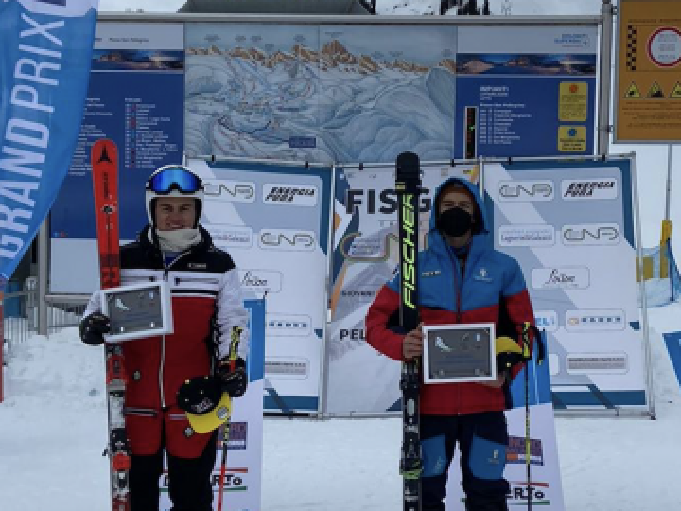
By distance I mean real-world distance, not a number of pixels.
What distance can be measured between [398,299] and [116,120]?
5.88 m

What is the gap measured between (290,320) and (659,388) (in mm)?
3638

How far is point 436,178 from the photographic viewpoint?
28.0 ft

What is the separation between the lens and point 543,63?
28.7 feet

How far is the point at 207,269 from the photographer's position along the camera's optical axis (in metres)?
4.10

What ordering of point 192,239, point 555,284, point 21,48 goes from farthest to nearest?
point 555,284 > point 21,48 > point 192,239

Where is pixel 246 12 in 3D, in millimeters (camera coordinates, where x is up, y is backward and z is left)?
(2435, -9820, 932)

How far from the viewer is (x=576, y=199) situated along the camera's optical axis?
8285 millimetres

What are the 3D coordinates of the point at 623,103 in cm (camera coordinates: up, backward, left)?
(134, -839, -249)

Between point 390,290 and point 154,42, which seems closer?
point 390,290

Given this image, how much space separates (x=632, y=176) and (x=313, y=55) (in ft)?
10.4

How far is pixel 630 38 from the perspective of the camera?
8337 millimetres

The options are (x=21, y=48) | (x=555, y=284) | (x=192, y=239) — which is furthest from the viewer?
(x=555, y=284)

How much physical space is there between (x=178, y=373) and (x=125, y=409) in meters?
0.26

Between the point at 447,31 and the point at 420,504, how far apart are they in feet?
19.0

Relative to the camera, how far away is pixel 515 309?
4215 mm

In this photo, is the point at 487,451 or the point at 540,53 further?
the point at 540,53

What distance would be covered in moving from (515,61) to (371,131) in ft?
4.84

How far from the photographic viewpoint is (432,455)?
4194mm

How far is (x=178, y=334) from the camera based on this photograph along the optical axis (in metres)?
4.05

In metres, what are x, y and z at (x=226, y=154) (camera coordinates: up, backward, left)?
(0.95, -9.26, 1.07)

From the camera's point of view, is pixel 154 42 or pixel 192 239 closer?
pixel 192 239

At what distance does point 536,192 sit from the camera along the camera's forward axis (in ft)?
27.4
